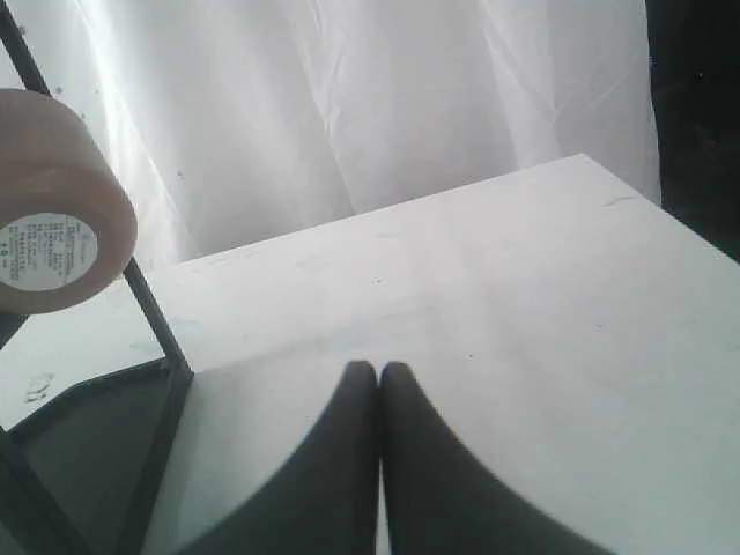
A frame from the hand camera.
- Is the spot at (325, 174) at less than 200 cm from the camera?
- Yes
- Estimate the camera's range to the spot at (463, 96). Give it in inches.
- 28.7 in
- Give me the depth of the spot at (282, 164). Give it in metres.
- 0.762 m
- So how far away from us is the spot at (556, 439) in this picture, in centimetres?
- 34.1 cm
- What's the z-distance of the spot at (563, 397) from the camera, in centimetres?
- 37.1 cm
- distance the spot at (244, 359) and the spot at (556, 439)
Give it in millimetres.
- 283 mm
